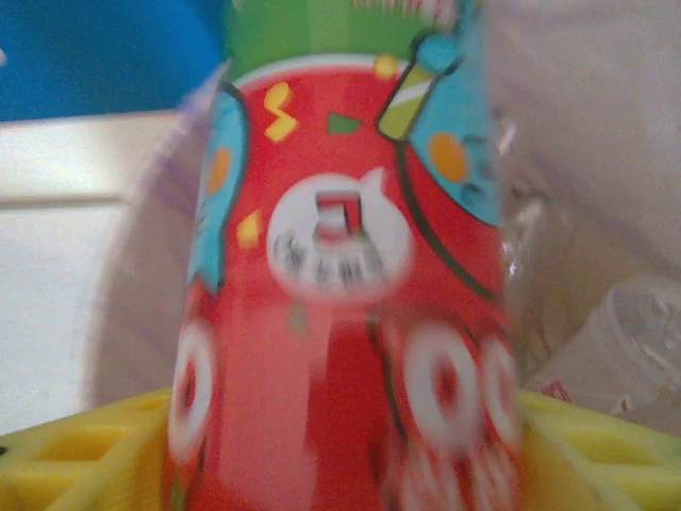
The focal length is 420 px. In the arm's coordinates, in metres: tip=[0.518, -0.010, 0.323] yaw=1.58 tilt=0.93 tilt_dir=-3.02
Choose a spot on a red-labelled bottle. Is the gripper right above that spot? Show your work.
Red-labelled bottle: at (342, 319)
Spot straight below the gripper: (344, 405)
Offset right in the image ≈ 0.005 m
Offset up in the image ≈ 0.008 m
Image right, in the arm's axes = (cos(yaw), sin(yaw)) = (cos(1.58), sin(1.58)) = (-0.009, 1.000)
Image up, in the arm's axes = (-sin(yaw), cos(yaw)) = (-1.000, -0.009)
Move = offset right × image right + offset up × image up = 0.005 × (-0.009, 1.000) + 0.008 × (-1.000, -0.009) = (-0.008, 0.005) m
Target = tip + move = (0.518, -0.010) + (-0.008, 0.005) = (0.510, -0.005) m
Distance to move = √((-0.008)² + 0.005²) = 0.009 m
Lined up (within 0.02 m)? 0.009 < 0.02, so yes
